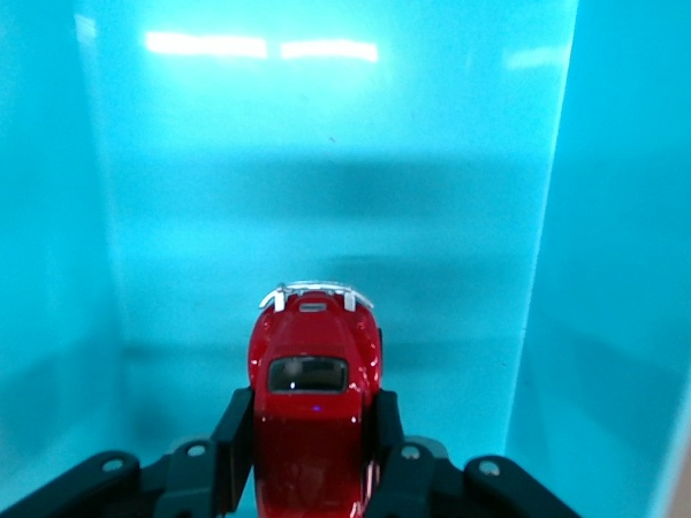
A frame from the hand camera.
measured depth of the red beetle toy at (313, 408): 5 inches
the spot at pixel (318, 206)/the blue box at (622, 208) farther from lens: The spot at pixel (318, 206)
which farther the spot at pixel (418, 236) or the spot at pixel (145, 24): The spot at pixel (418, 236)
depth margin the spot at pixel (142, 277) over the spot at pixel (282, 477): 4 inches
